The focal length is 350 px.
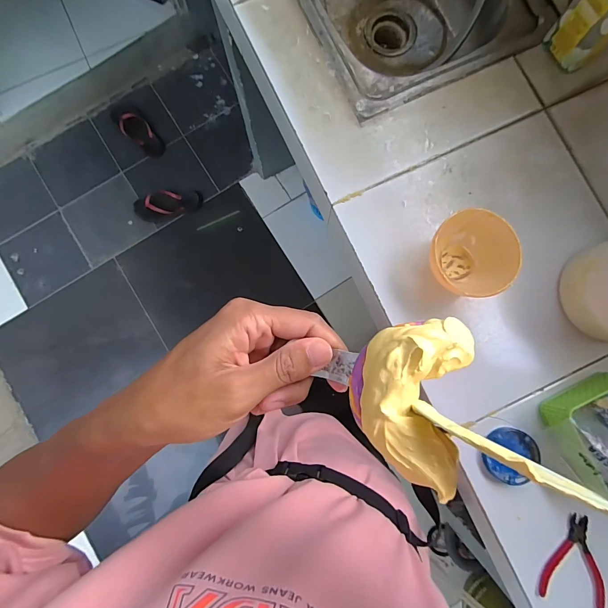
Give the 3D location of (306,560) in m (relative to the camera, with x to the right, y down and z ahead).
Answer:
(0.002, 0.184, 0.250)

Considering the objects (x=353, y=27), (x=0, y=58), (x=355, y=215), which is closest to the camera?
(x=355, y=215)

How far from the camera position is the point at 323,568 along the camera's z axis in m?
0.25

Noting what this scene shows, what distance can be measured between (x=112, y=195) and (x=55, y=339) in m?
0.61

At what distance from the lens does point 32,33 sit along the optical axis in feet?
4.47

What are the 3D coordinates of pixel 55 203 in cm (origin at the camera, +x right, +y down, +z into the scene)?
(-100.9, -41.0, 141.1)

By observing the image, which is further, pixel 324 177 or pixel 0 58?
pixel 0 58

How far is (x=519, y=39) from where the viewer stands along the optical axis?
1.973 ft

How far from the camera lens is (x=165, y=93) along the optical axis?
142.4cm

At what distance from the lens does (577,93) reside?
22.99 inches

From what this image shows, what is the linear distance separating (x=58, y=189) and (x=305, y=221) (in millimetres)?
1026

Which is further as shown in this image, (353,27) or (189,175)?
(189,175)

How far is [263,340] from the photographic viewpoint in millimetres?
203

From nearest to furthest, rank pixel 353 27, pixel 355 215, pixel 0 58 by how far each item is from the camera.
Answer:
pixel 355 215, pixel 353 27, pixel 0 58

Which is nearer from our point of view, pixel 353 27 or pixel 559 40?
pixel 559 40

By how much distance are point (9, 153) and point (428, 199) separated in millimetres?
1665

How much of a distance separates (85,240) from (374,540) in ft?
4.93

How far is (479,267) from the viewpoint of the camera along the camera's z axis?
1.741 ft

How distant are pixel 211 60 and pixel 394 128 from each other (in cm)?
127.2

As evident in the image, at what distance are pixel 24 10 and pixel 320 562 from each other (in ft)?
6.79

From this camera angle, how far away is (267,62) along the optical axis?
591 millimetres

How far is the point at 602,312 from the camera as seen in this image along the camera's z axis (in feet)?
1.54

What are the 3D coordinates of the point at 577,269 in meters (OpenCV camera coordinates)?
(0.404, -0.051, 0.515)
